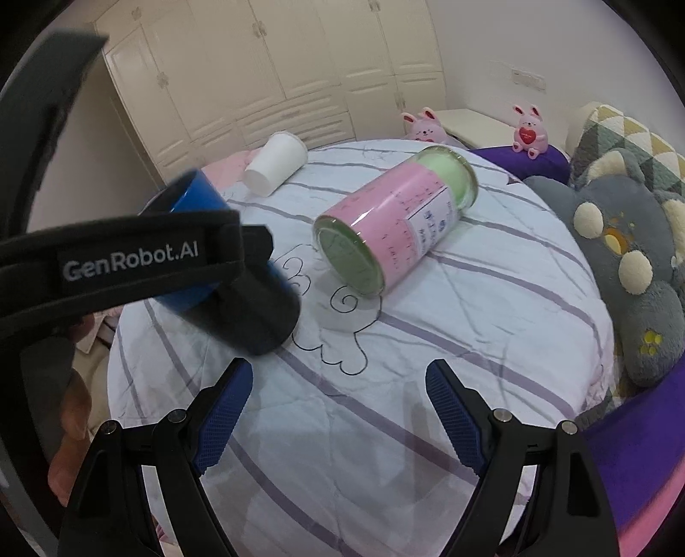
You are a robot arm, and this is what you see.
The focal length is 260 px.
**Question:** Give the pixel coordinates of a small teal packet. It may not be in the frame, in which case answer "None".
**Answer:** None

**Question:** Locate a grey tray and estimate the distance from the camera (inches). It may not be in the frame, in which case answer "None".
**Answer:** None

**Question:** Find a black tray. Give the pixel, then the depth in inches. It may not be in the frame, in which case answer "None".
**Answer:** None

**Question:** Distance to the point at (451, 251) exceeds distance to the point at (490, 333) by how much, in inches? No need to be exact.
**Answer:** 2

